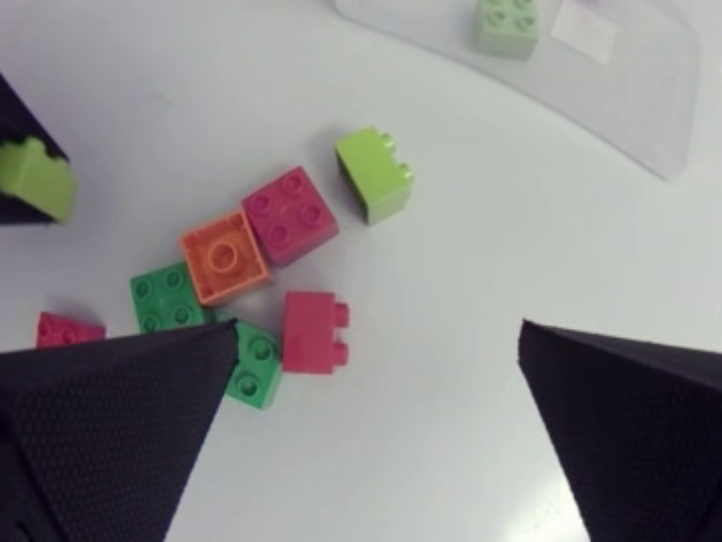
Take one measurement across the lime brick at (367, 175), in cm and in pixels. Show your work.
Real size ≈ 2.2 cm
Edges: (350, 184), (399, 160)
Size in pixels = √((399 − 350)² + (184 − 160)²) = 55 px
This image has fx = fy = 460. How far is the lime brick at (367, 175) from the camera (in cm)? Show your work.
Depth = focal length × real size / size in pixels = 460 × 2.2 / 55 = 18.4 cm
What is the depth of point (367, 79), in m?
0.235
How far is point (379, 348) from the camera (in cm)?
19.7
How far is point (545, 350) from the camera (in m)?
0.085
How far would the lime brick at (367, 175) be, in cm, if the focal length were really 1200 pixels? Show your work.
Depth = focal length × real size / size in pixels = 1200 × 2.2 / 55 = 48.0 cm
